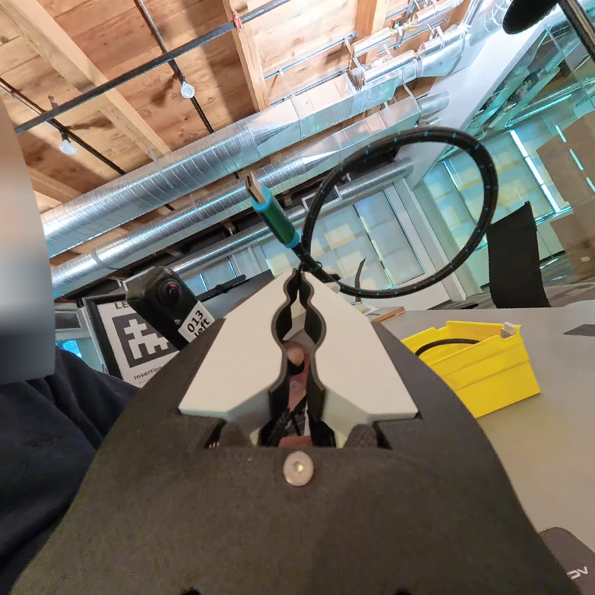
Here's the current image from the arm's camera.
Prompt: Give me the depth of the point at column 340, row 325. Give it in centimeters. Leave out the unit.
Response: 9.3

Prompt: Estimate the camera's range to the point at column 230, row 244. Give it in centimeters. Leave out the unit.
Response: 472.2

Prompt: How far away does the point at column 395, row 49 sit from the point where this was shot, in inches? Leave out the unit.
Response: 102.8

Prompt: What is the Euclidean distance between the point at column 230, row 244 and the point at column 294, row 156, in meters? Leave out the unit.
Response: 2.080

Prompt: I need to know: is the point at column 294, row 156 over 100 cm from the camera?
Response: yep

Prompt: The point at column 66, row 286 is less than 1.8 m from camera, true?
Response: nope

